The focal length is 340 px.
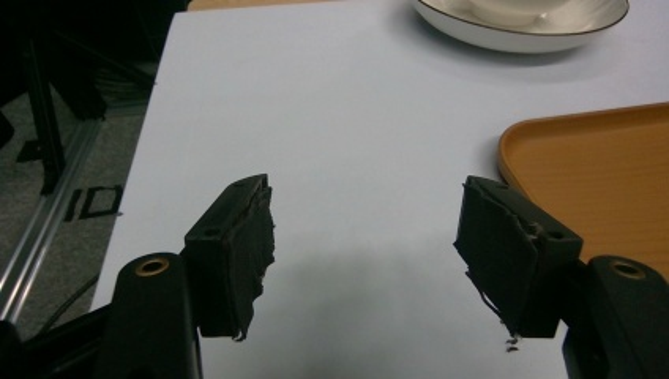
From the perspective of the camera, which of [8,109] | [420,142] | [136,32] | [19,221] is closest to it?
[420,142]

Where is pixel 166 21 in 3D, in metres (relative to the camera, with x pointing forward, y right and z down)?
(1.226, -0.607, -0.608)

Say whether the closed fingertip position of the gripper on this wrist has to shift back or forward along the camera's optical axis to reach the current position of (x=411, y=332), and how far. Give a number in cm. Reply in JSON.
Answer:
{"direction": "forward", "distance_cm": 3.0}

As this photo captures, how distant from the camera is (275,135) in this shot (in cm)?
22.4

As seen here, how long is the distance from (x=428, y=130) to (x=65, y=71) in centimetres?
133.3

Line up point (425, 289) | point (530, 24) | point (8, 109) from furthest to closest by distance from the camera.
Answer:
point (8, 109) → point (530, 24) → point (425, 289)

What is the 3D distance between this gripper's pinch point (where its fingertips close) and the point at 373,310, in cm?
5.8

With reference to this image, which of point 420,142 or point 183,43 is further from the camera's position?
point 183,43

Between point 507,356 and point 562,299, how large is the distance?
0.080 m

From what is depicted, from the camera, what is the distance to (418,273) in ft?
0.526

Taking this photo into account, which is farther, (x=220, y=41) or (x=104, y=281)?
(x=220, y=41)

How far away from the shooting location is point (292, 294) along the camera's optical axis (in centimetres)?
15.5

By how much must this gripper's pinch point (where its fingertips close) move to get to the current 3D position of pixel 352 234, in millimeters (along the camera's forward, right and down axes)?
(61, 0, 15)

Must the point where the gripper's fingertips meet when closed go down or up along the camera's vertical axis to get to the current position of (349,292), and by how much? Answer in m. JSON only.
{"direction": "down", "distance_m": 0.039}

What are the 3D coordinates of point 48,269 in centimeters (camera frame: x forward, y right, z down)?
(87.5, -73.9, 20.4)

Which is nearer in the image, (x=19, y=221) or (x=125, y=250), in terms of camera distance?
(x=125, y=250)

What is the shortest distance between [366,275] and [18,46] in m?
1.265

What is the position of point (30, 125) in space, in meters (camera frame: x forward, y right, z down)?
(1.232, -1.102, -0.233)

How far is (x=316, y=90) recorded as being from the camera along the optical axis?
0.839 feet

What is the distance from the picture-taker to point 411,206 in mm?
186

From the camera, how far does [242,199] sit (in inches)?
3.43

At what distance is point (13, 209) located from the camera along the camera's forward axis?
3.265ft

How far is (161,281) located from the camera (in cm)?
6.4

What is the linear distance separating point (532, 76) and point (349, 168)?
0.579ft

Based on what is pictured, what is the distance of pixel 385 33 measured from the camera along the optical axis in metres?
0.312

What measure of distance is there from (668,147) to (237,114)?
0.903 feet

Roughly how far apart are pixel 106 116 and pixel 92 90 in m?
0.098
